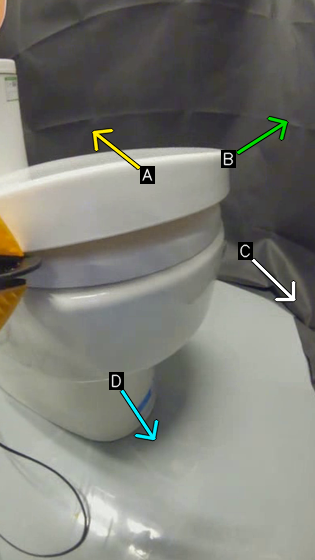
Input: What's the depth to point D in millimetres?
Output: 328 millimeters.
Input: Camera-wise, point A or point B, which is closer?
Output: Point B.
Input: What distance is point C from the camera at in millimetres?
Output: 712 millimeters.
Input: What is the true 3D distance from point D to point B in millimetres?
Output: 861 millimeters.
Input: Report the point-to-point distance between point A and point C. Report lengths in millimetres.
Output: 978 millimeters.
